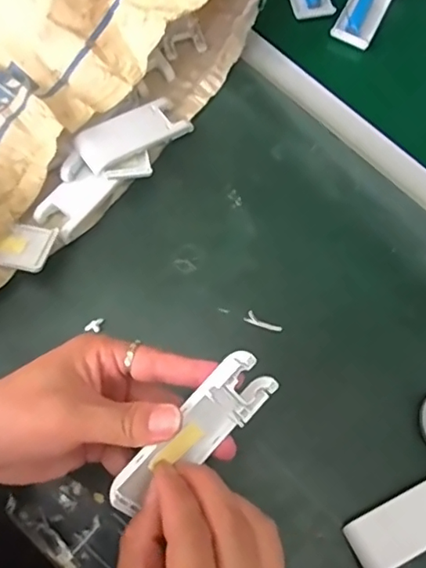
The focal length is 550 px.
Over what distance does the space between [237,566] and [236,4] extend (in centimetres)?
46.0

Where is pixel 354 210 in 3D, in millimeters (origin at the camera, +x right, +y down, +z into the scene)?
(124, -64, 475)

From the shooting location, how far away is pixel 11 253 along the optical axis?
44.6 cm

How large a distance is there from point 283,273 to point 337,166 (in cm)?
11.1

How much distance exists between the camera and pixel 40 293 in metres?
0.463

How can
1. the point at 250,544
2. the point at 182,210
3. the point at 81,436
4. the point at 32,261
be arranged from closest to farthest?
the point at 250,544, the point at 81,436, the point at 32,261, the point at 182,210

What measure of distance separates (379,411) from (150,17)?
0.364 metres

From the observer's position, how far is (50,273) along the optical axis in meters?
0.469

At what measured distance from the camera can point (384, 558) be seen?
0.382m

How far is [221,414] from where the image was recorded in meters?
0.314

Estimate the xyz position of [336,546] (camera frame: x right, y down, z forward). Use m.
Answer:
(0.090, 0.191, 0.398)

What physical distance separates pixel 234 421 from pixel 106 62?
1.075 feet

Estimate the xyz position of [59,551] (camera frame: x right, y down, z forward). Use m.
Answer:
(-0.109, 0.191, 0.395)

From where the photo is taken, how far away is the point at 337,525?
1.323 feet

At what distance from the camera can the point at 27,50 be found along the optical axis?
1.541 feet

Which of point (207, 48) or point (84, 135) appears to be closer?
point (84, 135)

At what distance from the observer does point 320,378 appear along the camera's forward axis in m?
0.432

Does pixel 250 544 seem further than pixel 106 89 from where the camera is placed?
No

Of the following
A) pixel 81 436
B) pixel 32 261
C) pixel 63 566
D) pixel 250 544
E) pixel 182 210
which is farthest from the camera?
pixel 182 210

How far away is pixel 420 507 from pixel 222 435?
0.185 meters

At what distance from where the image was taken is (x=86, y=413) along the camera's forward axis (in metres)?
0.284

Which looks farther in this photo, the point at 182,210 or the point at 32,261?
the point at 182,210

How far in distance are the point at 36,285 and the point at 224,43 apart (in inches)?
11.08
